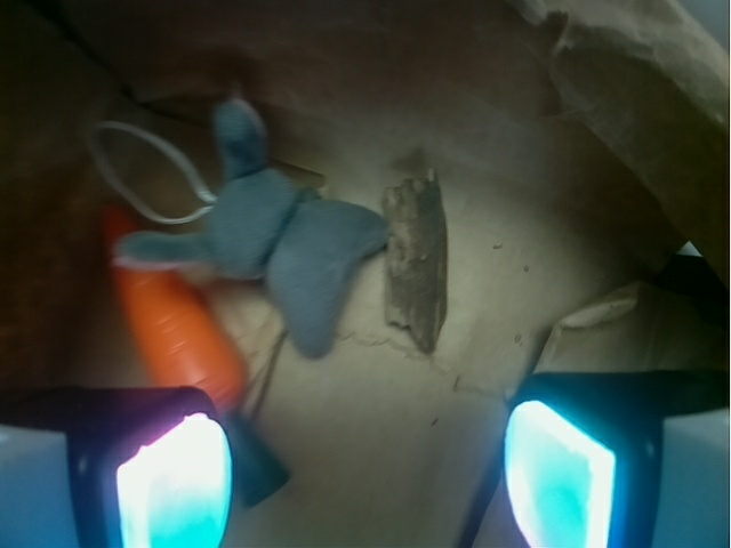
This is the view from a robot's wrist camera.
The grey mouse at (274, 243) appears at a camera distance of twelve centimetres.
Taking depth into account, the grey mouse at (274, 243) and point (432, 524) are thirteen centimetres apart.
Of the carrot at (171, 316) and point (382, 409), the one with the larger depth is point (382, 409).
Of point (578, 32) and point (410, 522), the one sitting further away is point (410, 522).
As the crow flies, the carrot at (171, 316) to point (382, 409) is nine centimetres.
